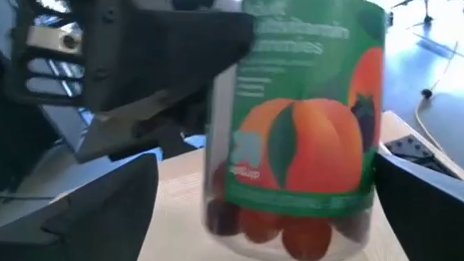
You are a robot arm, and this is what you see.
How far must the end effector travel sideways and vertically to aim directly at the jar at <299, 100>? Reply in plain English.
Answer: 0.6 cm to the right and 2.6 cm up, then it's aligned.
